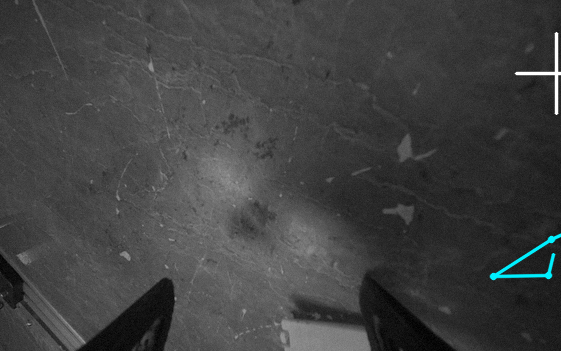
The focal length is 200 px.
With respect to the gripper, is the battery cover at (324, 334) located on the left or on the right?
Right.
